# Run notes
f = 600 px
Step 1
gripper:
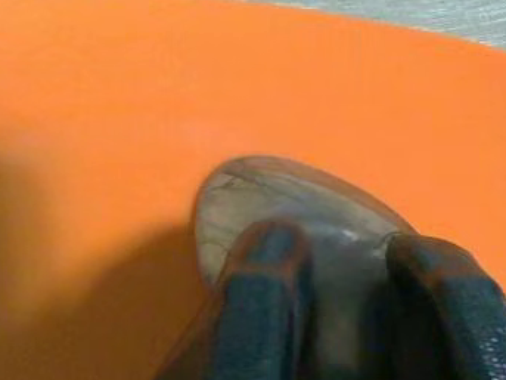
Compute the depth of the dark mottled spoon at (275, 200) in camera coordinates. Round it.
I'd say 0.12 m.
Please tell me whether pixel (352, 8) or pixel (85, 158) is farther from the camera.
My answer is pixel (352, 8).
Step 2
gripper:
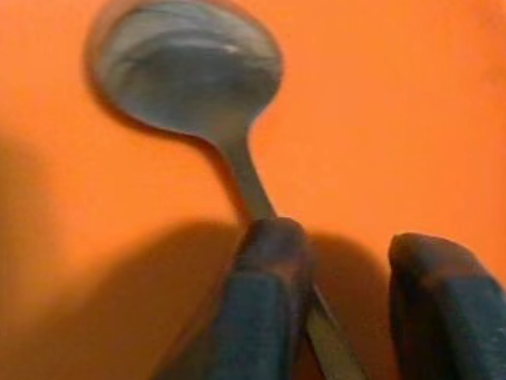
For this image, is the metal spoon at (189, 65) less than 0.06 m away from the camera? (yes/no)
No.
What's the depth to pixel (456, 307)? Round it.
Its depth is about 0.07 m.
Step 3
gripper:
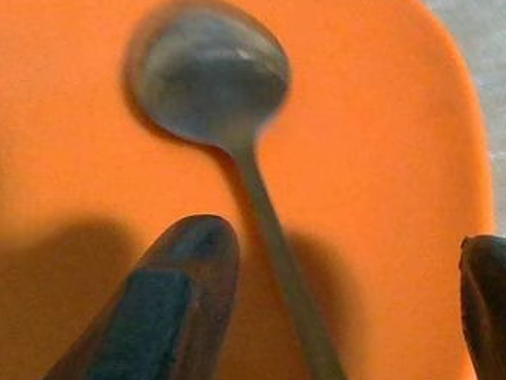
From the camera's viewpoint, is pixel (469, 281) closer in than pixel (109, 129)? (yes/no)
Yes.
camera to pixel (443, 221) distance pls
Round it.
Roughly 0.15 m from the viewpoint.
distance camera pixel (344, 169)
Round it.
Estimated at 0.16 m.
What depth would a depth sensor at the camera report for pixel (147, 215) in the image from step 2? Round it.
The camera is 0.13 m from pixel (147, 215) in the image from step 2.
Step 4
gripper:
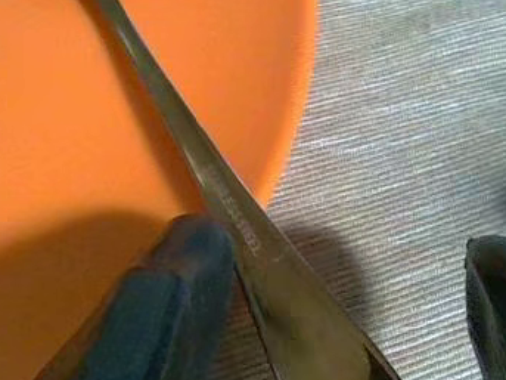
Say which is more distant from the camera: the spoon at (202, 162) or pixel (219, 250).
I'd go with the spoon at (202, 162).
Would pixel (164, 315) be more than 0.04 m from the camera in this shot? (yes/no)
Yes.
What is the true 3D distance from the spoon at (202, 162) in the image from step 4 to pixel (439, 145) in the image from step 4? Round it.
About 0.06 m apart.
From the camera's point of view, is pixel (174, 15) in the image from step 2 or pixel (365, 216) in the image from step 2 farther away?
Farther: pixel (174, 15) in the image from step 2
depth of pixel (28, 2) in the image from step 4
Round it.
Around 0.15 m.
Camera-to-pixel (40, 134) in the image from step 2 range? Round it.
Somewhere near 0.14 m.
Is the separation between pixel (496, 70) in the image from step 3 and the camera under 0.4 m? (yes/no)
Yes.
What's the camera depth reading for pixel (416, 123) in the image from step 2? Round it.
Close to 0.14 m.
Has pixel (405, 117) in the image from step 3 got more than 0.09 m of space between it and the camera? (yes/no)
Yes.
